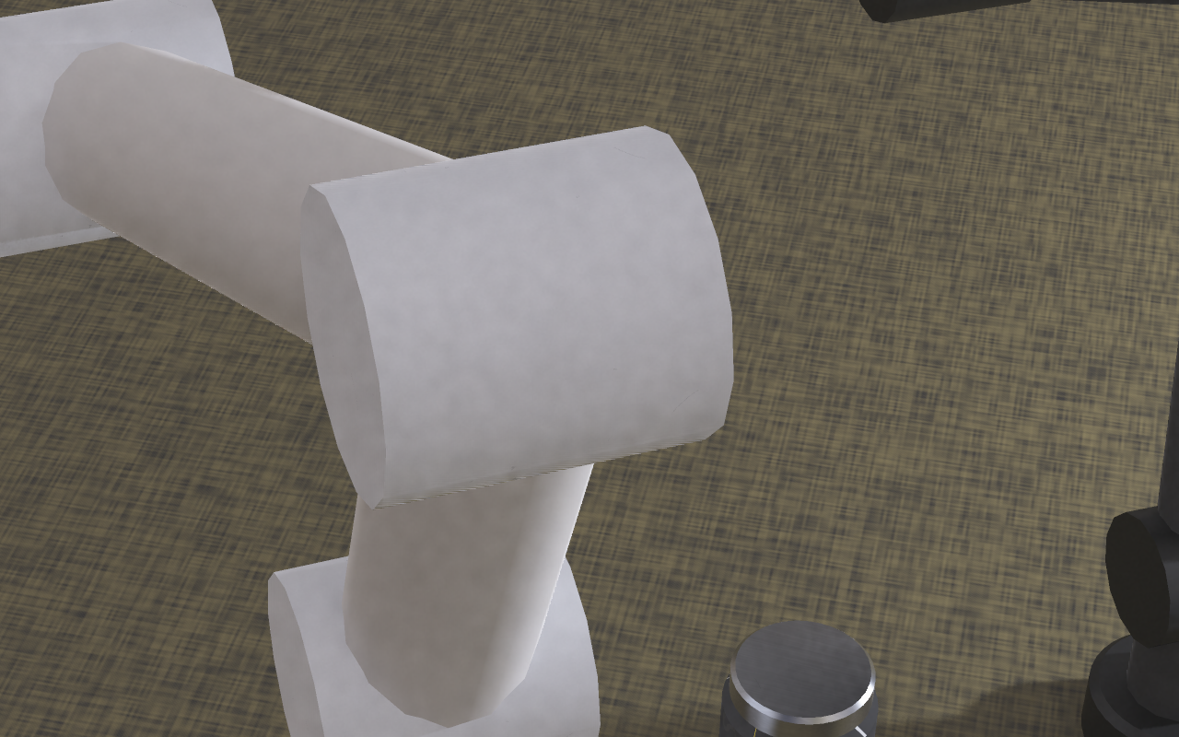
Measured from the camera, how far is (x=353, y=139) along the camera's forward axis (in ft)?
2.87

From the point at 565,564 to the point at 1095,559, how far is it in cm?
45.1

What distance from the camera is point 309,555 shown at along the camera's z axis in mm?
1355

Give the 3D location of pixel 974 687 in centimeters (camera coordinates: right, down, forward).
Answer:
(19.0, 15.7, 129.1)

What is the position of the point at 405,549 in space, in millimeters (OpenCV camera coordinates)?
(-61, 60, 871)

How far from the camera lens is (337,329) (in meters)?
0.78

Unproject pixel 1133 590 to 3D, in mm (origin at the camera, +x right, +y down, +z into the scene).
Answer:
(248, 101, 1195)

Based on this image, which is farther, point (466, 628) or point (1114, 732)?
point (1114, 732)

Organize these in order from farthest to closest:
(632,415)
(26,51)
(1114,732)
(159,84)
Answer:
(1114,732)
(26,51)
(159,84)
(632,415)

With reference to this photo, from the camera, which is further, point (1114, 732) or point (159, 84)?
point (1114, 732)

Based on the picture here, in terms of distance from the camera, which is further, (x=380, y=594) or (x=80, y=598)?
(x=80, y=598)

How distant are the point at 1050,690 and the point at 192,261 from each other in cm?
54.6

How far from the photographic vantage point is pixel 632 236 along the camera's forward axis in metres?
0.76

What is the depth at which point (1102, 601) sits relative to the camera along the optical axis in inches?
52.78

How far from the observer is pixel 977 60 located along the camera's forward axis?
174.6 cm

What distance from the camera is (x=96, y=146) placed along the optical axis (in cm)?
100.6

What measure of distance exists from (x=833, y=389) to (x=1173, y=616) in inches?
13.57

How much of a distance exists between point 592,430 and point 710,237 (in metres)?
0.07

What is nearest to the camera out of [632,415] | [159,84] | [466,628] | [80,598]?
[632,415]

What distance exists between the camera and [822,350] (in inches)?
58.99

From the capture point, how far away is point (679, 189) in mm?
771

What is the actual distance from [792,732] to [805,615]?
0.22 m

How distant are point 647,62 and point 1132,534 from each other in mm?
651
